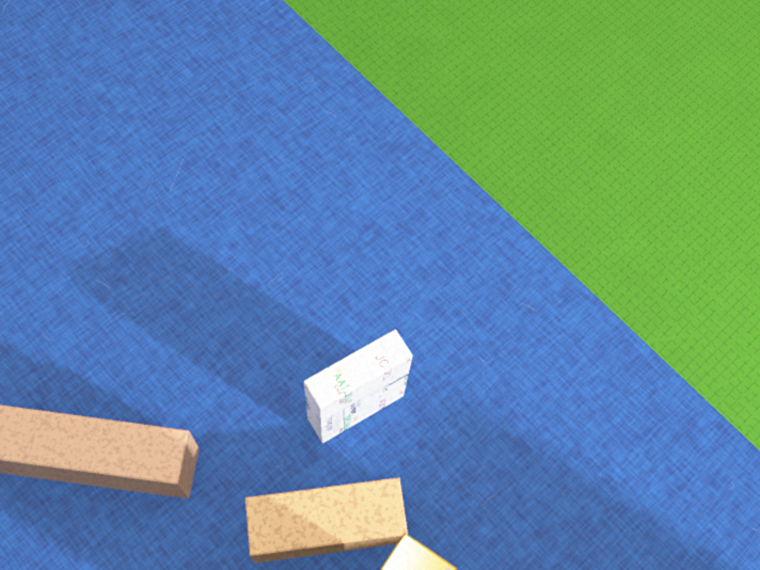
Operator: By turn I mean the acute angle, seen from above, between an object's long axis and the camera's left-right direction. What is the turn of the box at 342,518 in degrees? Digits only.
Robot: 8
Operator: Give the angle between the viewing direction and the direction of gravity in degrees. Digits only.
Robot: 23
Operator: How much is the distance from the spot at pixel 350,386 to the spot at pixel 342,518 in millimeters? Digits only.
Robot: 71
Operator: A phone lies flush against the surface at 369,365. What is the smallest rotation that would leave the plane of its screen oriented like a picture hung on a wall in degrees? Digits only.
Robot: 90
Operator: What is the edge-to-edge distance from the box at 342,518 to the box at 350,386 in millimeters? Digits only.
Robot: 30
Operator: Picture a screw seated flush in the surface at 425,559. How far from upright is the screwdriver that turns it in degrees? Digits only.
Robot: 0
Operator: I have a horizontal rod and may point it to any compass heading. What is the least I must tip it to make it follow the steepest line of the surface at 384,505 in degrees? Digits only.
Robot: 0
